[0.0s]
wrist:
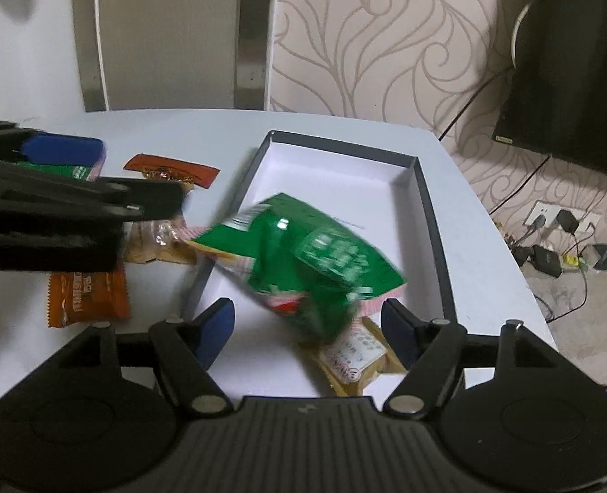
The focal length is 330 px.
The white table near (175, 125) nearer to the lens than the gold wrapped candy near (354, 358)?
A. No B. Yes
A. No
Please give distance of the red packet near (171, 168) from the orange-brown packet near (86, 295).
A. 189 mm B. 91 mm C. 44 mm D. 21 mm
A. 189 mm
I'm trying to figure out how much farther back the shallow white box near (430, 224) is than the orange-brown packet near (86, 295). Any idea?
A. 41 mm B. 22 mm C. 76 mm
C. 76 mm
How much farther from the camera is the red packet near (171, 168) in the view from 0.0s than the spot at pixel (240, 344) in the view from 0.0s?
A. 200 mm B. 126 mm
B. 126 mm
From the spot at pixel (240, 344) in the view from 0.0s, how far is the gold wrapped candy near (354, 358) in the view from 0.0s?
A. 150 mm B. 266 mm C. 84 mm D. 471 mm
C. 84 mm
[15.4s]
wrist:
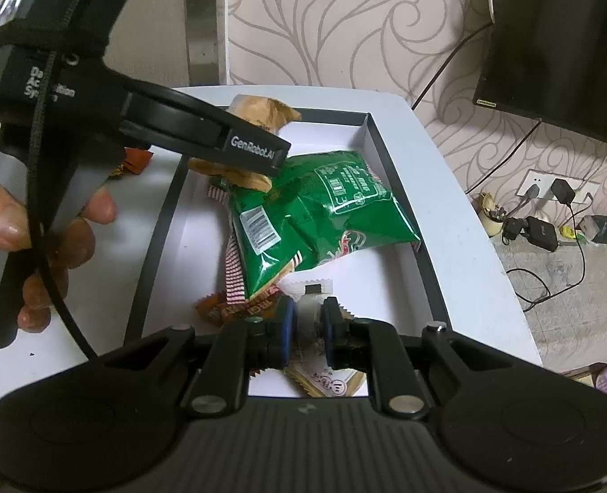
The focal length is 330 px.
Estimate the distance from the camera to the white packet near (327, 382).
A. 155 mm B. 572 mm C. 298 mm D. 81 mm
A. 155 mm
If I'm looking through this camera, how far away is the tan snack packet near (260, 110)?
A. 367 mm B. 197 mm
B. 197 mm
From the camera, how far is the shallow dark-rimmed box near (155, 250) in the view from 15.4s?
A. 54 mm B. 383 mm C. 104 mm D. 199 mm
D. 199 mm
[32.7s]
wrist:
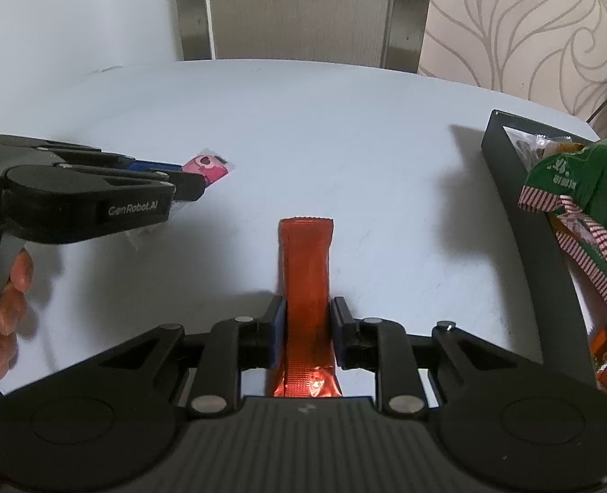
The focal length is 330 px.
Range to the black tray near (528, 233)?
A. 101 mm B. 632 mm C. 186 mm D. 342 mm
C. 186 mm
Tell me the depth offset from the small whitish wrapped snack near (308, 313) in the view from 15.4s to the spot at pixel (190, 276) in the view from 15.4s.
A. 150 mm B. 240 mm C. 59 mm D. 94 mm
D. 94 mm
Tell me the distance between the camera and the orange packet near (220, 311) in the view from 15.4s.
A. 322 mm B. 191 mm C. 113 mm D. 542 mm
B. 191 mm
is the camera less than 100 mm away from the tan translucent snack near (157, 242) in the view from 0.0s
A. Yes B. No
B. No
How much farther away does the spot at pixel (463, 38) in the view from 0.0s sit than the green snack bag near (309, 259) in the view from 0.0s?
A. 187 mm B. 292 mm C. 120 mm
B. 292 mm
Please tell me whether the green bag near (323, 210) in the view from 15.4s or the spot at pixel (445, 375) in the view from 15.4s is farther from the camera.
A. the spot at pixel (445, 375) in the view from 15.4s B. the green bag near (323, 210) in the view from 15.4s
B. the green bag near (323, 210) in the view from 15.4s
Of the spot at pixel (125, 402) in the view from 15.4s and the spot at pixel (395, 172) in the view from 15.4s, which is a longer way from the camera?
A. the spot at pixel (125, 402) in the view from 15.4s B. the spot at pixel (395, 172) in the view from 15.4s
B. the spot at pixel (395, 172) in the view from 15.4s
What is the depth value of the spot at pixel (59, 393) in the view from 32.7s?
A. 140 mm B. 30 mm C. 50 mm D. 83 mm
C. 50 mm
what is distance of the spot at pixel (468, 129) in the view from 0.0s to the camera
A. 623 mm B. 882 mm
A. 623 mm
